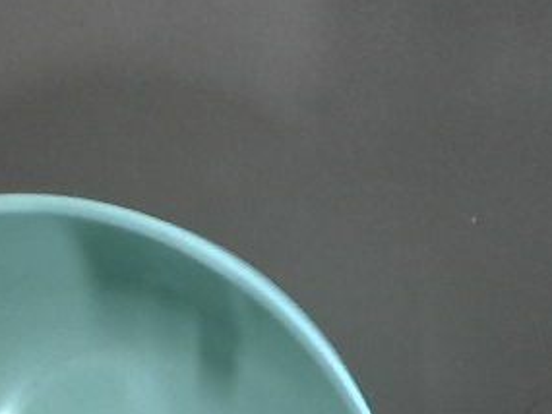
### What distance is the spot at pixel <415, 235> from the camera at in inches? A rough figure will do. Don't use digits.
Eight inches

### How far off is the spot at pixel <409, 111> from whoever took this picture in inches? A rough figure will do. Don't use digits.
Eight inches

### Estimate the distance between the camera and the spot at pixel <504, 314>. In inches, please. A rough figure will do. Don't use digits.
Eight inches

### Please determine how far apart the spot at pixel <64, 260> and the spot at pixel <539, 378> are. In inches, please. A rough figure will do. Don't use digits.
Four inches

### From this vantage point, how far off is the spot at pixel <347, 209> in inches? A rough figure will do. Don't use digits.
Eight inches

